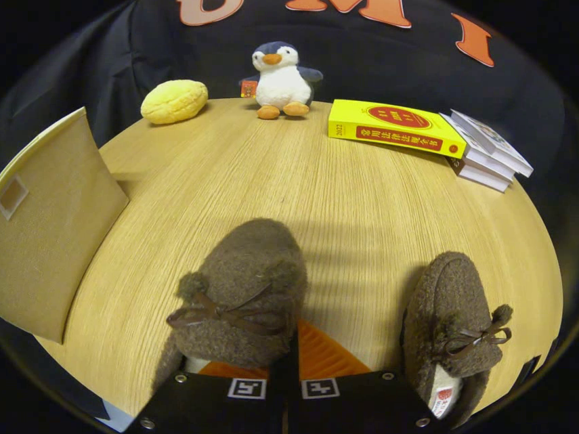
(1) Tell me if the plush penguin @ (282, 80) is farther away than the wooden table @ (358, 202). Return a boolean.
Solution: true
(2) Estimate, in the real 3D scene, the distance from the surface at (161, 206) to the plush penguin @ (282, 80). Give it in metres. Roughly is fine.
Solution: ~0.38 m
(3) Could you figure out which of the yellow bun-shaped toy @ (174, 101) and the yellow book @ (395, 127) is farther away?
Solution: the yellow bun-shaped toy
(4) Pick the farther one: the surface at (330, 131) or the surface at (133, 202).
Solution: the surface at (330, 131)
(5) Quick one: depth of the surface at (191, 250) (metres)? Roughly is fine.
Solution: ~0.23 m
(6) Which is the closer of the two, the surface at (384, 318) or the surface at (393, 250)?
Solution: the surface at (384, 318)
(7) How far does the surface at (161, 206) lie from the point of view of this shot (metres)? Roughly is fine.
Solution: ~0.27 m
